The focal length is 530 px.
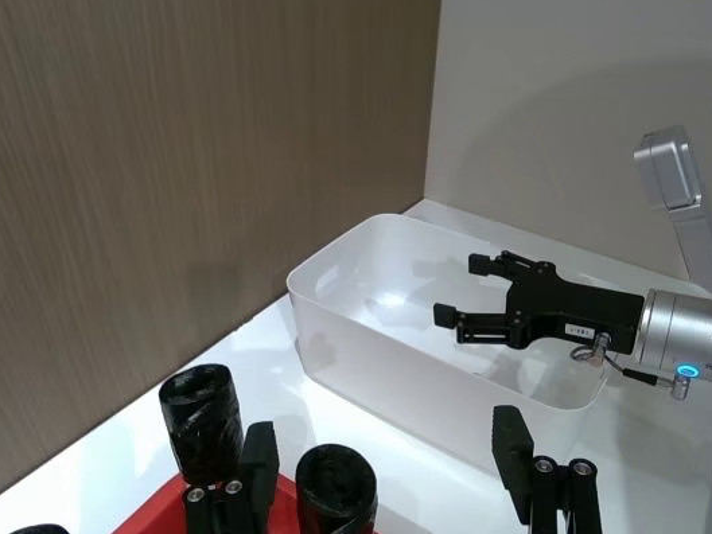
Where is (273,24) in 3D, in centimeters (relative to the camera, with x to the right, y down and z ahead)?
(-8.2, -24.1, 52.2)

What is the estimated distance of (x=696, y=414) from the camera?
1.756 feet

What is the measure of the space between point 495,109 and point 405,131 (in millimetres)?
138

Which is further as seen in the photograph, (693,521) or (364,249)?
(364,249)

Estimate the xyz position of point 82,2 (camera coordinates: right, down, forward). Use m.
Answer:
(-0.197, -0.191, 0.377)

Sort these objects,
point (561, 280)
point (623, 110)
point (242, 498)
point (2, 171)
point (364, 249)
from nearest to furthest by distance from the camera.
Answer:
1. point (242, 498)
2. point (2, 171)
3. point (561, 280)
4. point (364, 249)
5. point (623, 110)

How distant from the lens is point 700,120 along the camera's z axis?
0.641m

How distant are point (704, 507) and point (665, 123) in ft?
1.491

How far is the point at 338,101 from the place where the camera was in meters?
0.644

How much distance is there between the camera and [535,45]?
0.717 meters

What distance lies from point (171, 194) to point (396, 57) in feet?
1.270

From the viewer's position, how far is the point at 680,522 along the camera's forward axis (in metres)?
0.441

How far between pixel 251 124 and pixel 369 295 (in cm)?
25.6

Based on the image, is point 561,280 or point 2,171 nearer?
point 2,171

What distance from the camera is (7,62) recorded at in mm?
352

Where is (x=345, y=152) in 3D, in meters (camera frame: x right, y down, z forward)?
(-0.014, -0.149, 0.690)

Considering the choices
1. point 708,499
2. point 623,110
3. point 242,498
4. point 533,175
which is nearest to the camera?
point 242,498

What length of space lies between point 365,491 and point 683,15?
64.9 cm

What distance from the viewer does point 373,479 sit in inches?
11.27

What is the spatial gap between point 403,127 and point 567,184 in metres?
0.257

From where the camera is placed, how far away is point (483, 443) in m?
0.454

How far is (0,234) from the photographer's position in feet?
1.252
